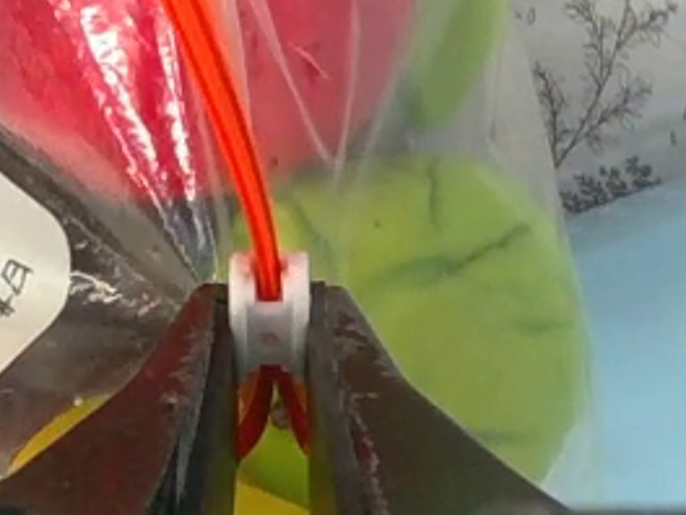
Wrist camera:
Prompt: Distance from camera to the surface at (x=669, y=349): does it exceed 20cm? (yes/no)
Response: yes

Prompt: How far off is the surface at (x=661, y=157) from whoever took this picture?
Response: 36.0cm

Prompt: For this image, determine the depth of the surface at (x=588, y=185).
Response: 36.0cm

Prompt: distance from the surface at (x=650, y=490) to the surface at (x=669, y=349)?
Response: 4.6cm

Prompt: the depth at the surface at (x=336, y=89)?
Response: 16.3cm

Prompt: Which is at a greater distance from the camera, the surface at (x=401, y=9) or the surface at (x=650, y=490)?
Response: the surface at (x=650, y=490)

Prompt: How far from the camera would you say the surface at (x=562, y=74) is?
Response: 35.6cm

Prompt: If I drew a straight line from the surface at (x=588, y=185) to the surface at (x=401, y=9), how long would it be?
Response: 19.6cm

